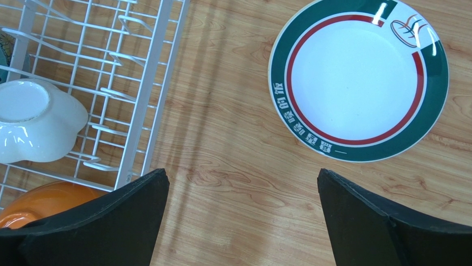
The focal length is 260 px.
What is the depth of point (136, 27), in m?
0.36
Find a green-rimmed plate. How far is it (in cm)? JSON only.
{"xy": [359, 79], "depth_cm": 31.7}
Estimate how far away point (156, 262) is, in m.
0.34
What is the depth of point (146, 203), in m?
0.12
